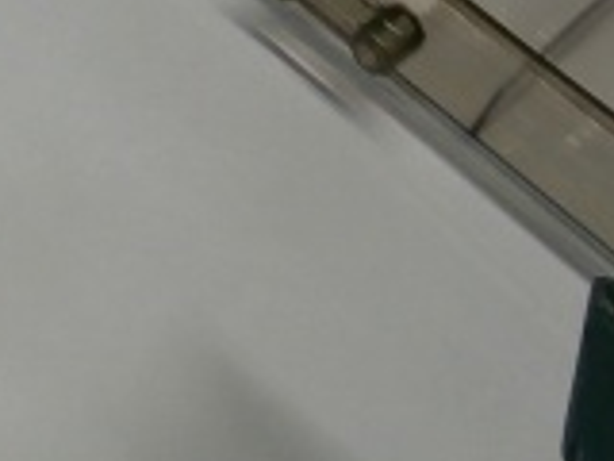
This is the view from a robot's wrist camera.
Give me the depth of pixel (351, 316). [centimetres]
16.7

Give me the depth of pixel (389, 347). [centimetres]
16.5

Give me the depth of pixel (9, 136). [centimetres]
17.0

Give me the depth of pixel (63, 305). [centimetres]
15.7

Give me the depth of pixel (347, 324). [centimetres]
16.6

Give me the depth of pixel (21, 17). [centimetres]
18.3

